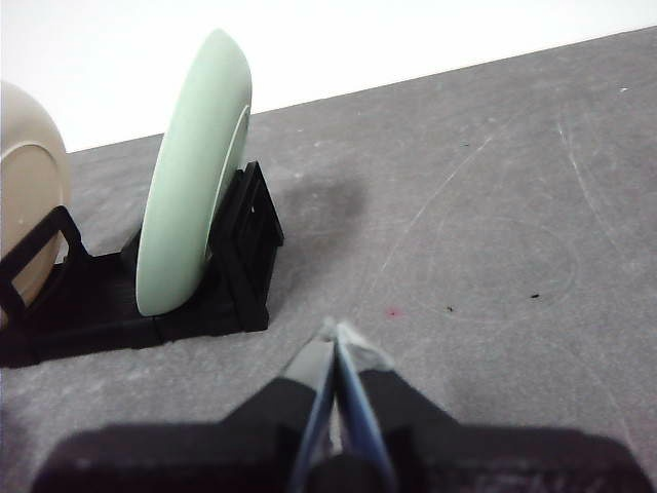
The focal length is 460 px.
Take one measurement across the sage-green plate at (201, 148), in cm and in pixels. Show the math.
Real size ≈ 17.5 cm
Opposite edges: (147, 315), (236, 45)
Size in pixels = √((236 - 147)² + (315 - 45)²) = 284 px
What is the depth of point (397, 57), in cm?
70.1
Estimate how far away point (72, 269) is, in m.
0.412
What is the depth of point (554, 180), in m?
0.395
